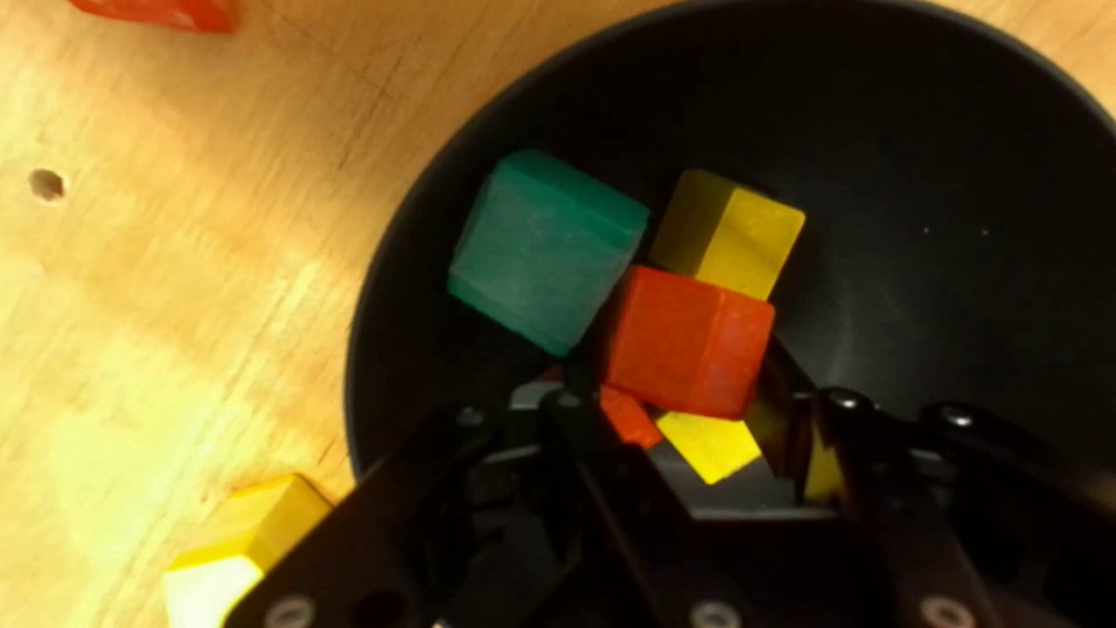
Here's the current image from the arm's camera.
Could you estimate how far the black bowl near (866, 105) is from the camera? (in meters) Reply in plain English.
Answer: Measured from the camera, the black bowl near (866, 105) is 0.141m away.
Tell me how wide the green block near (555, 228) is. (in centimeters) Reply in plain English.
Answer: The width across the green block near (555, 228) works out to 3.7cm.
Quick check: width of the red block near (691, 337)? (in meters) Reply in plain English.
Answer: The width of the red block near (691, 337) is 0.034m.
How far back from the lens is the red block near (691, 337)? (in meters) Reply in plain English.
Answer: The estimated depth of the red block near (691, 337) from the camera is 0.148m.
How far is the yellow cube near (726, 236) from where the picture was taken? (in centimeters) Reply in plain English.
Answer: From the lens, the yellow cube near (726, 236) is about 16.2cm away.
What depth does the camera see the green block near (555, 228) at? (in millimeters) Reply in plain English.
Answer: The camera is separated from the green block near (555, 228) by 145mm.
